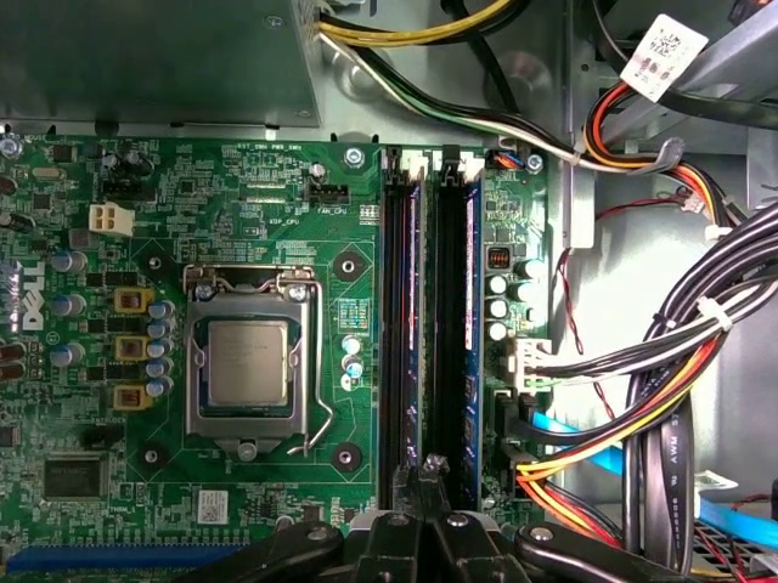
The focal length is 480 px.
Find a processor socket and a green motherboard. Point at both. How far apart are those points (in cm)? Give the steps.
Processor socket: at (248, 363), depth ≈ 18.2 cm
Green motherboard: at (243, 184), depth ≈ 18.9 cm
Gap across the image ≈ 7.0 cm
Depth gap = 18.9 − 18.2 = 0.7 cm
Distance = √(gap across the image² + depth gap²) = √(7.0² + 0.7²) = 7.0 cm
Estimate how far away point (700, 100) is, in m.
0.130
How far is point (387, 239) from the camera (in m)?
0.188
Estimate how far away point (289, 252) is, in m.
0.189
